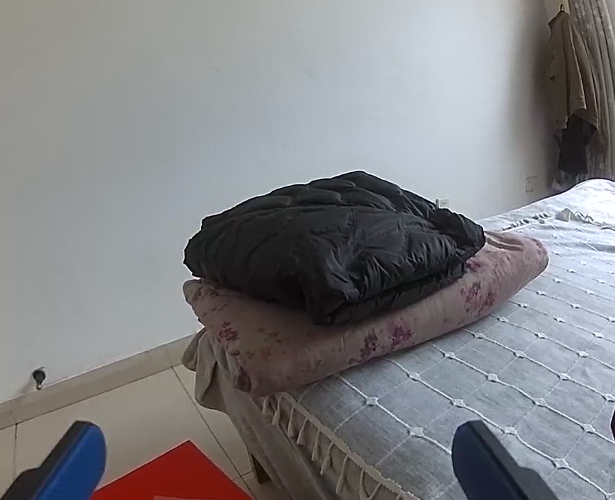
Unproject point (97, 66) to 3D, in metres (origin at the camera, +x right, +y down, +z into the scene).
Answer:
(-0.567, -0.538, 0.966)

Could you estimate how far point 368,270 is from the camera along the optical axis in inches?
17.26

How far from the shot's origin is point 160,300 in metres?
1.235

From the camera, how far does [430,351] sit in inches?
20.62

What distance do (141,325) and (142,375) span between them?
0.598 ft

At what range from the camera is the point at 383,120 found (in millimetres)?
1548

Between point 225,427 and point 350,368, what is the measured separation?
637 mm

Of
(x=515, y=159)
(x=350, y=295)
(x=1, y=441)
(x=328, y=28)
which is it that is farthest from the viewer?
(x=515, y=159)

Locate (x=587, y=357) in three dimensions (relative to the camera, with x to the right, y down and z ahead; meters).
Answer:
(0.390, 0.130, 0.458)

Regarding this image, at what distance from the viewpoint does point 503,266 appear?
0.579 metres

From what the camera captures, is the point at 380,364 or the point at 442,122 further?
the point at 442,122

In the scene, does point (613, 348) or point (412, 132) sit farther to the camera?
point (412, 132)

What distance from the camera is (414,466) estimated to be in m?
0.346

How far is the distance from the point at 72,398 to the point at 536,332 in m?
1.304

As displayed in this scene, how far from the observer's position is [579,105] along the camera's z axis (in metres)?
1.886

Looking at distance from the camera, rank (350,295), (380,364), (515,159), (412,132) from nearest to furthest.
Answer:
(350,295) → (380,364) → (412,132) → (515,159)

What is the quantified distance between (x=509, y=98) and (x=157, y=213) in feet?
6.342

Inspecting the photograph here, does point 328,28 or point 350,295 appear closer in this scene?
point 350,295

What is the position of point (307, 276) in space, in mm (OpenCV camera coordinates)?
(0, 27, 424)

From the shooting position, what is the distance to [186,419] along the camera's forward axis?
3.396 ft

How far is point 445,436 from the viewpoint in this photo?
37.2 cm

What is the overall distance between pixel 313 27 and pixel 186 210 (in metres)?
0.776

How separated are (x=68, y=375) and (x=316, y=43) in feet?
4.534
